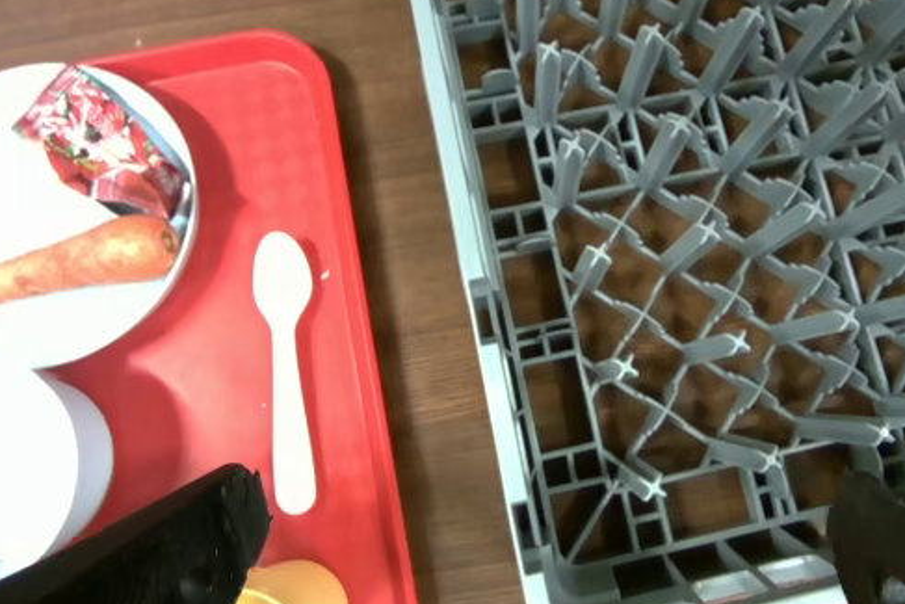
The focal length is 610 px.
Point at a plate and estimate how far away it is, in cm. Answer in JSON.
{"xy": [17, 210], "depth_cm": 36.3}
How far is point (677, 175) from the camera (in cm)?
36.2
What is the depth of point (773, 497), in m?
0.333
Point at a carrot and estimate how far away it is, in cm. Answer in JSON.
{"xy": [125, 251], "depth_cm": 32.3}
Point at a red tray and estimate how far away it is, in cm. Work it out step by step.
Position in the image: (179, 381)
Edges: (75, 363), (367, 315)
Size in pixels = √((367 - 75)² + (363 - 315)²) = 296 px
Actual size ≈ 17.7 cm
Depth = focal length × actual size / size in pixels = 610 × 17.7 / 296 = 36.5 cm
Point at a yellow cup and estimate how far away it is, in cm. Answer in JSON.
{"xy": [294, 584], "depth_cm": 28.8}
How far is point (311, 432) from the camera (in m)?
0.343
